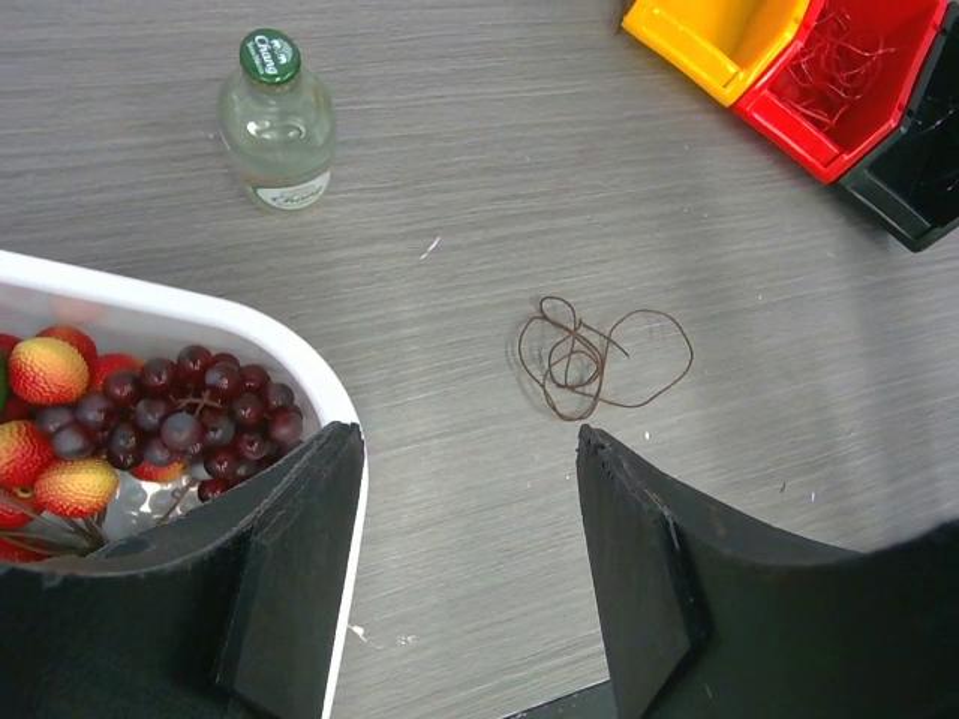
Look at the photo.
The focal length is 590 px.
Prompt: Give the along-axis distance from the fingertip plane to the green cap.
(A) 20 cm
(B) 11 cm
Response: (A)

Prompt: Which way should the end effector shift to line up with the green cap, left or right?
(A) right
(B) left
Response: (B)

